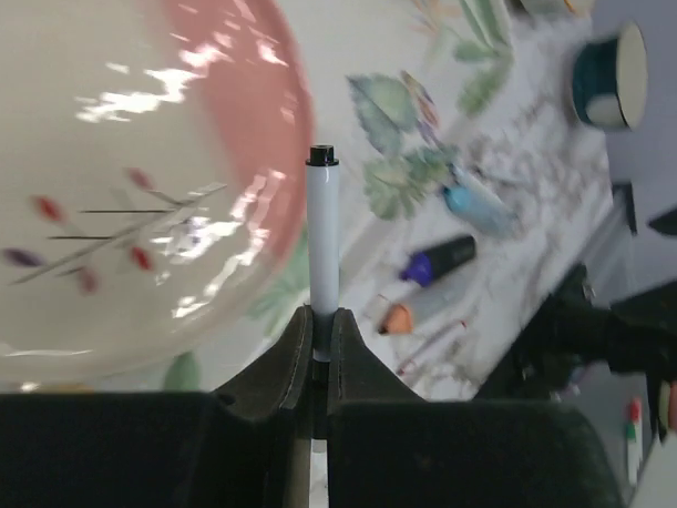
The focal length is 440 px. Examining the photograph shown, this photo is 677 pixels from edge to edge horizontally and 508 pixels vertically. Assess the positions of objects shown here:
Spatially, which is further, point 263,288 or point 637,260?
point 637,260

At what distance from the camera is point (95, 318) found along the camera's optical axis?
18.1 cm

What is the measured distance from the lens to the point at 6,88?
6.15 inches

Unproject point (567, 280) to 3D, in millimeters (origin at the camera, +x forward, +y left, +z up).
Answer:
(536, -288, -33)

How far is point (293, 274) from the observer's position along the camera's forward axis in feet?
0.839

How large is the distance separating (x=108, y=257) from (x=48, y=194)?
0.032 metres

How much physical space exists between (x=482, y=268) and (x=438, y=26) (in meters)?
0.212

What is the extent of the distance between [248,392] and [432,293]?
0.904ft

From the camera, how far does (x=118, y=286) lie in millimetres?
186

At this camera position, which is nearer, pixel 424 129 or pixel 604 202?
pixel 424 129

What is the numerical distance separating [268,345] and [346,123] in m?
0.144

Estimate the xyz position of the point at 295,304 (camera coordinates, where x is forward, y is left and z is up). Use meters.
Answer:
(0.259, 0.026, -0.030)

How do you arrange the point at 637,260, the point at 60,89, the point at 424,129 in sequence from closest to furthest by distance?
1. the point at 60,89
2. the point at 424,129
3. the point at 637,260

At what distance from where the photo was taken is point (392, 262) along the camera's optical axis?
0.322 meters

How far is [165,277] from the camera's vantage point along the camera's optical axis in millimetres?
199

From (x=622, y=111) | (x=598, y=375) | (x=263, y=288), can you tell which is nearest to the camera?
(x=263, y=288)

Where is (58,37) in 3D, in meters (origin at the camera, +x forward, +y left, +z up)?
(0.165, 0.105, 0.081)

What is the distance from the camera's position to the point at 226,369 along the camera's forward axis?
0.760ft

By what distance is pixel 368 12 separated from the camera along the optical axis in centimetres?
28.1

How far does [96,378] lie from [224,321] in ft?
0.196

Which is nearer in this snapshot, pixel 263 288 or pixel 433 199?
pixel 263 288

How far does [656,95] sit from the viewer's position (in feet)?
1.899

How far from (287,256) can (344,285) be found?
66mm
